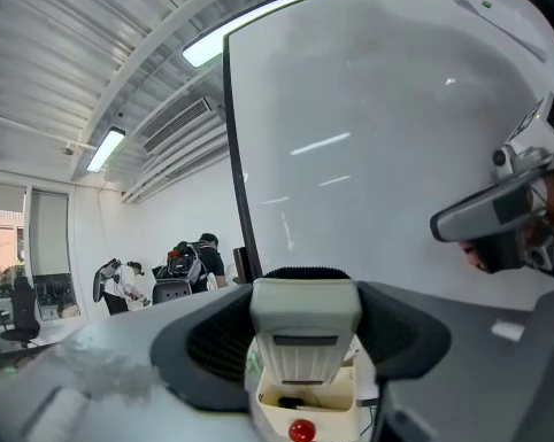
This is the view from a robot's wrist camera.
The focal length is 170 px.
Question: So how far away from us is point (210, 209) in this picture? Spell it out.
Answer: ninety-two inches

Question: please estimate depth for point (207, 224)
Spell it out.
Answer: ninety-three inches

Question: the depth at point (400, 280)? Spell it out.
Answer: eight inches

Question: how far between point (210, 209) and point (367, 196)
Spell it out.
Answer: ninety-three inches

